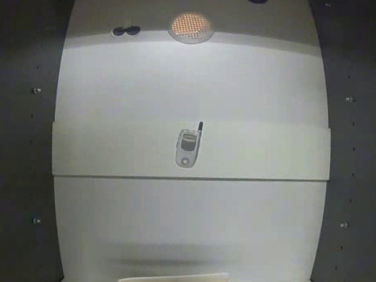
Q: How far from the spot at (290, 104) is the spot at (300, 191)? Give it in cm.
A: approx. 12 centimeters
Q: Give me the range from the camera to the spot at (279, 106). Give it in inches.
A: approx. 12 inches
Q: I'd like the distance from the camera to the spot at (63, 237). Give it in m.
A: approx. 0.28 meters
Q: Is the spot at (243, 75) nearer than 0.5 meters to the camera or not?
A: yes
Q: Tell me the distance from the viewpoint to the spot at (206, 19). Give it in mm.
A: approx. 320 millimeters
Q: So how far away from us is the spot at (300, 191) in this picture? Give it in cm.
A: approx. 29 centimeters
